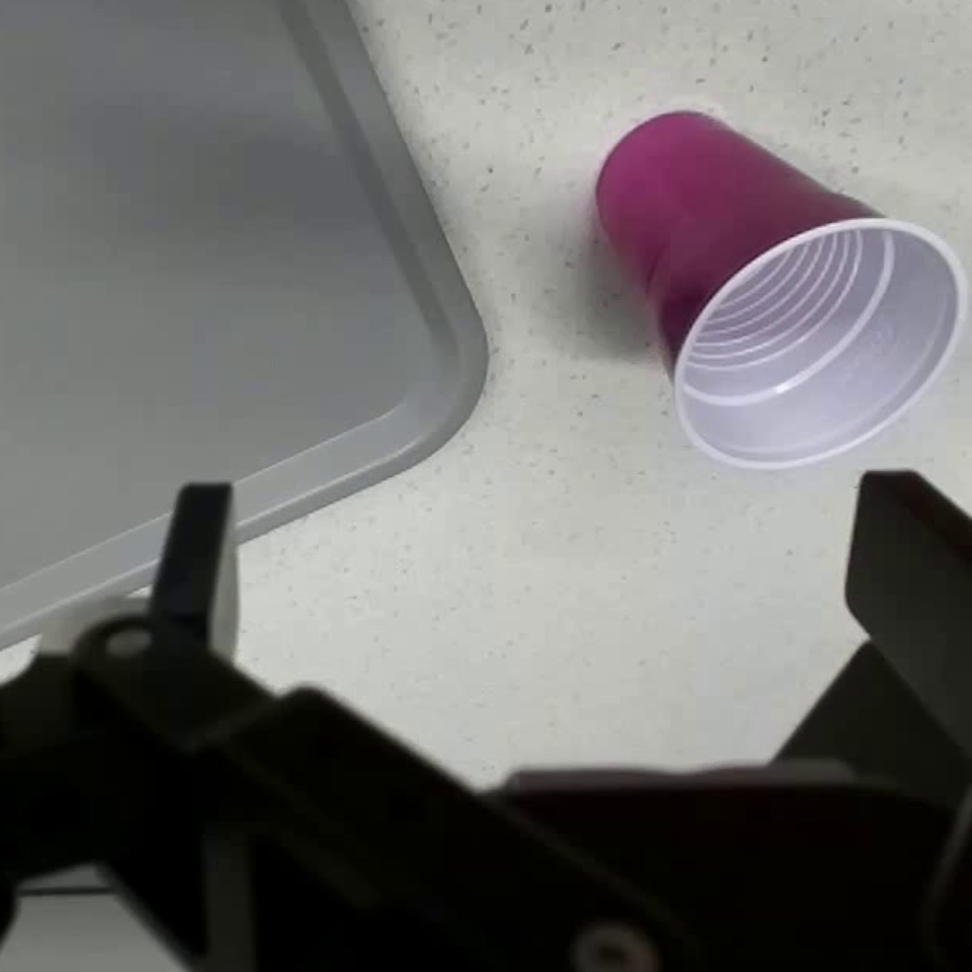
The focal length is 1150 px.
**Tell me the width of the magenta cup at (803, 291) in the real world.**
11.8 cm

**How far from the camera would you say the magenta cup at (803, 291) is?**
39.5 cm

